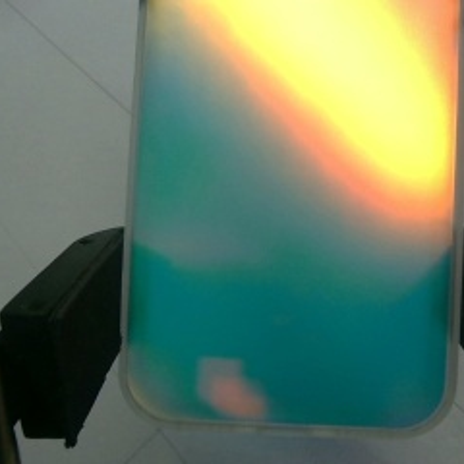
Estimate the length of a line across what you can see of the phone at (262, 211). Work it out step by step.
True size ≈ 6.4 cm
Endpoints: (130, 207), (458, 219)
Apparent size = √((458 - 130)² + (219 - 207)²) = 328 px
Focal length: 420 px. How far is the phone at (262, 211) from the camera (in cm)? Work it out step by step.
Distance from the camera = focal length × true size / apparent size = 420 × 6.4 / 328 = 8.2 cm
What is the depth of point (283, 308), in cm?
8.2
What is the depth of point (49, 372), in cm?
6.4
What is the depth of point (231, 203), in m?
0.082
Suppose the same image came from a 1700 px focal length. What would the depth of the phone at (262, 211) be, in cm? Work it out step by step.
Distance from the camera = focal length × true size / apparent size = 1700 × 6.4 / 328 = 33.2 cm
